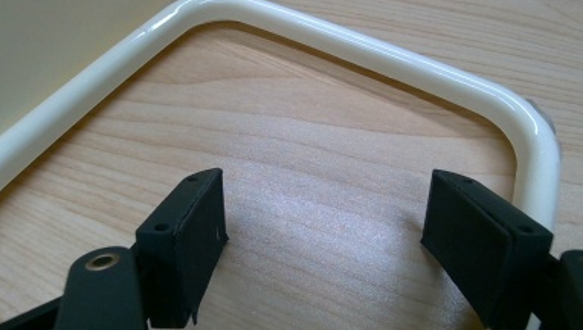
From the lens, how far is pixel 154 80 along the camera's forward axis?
14.2cm

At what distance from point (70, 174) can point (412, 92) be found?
13.5 cm

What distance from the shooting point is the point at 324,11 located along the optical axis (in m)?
0.165

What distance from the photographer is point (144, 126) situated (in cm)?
13.0

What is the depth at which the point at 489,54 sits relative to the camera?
5.85 inches

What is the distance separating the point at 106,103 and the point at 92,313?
4.26 inches

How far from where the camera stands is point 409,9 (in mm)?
165

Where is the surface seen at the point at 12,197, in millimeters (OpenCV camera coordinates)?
(-96, 11, 115)

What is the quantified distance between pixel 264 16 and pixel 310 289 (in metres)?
0.119

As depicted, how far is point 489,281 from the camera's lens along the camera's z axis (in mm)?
65

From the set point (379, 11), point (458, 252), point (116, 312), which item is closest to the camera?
point (116, 312)

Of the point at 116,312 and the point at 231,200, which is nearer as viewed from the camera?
the point at 116,312

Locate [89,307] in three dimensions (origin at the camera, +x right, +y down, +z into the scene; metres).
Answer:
(-0.031, 0.022, 0.051)

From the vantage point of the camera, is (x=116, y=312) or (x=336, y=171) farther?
(x=336, y=171)

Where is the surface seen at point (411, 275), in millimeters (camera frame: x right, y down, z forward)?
(36, 34, 99)

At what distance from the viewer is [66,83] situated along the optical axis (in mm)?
134

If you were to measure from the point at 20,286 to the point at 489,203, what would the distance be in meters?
0.130

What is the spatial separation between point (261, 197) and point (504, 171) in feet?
0.286

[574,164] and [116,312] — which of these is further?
[574,164]

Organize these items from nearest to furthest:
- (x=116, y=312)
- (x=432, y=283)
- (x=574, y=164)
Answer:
(x=116, y=312)
(x=432, y=283)
(x=574, y=164)

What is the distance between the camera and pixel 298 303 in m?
0.096

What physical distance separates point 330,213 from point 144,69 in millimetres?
103

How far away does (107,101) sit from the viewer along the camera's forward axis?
0.136m
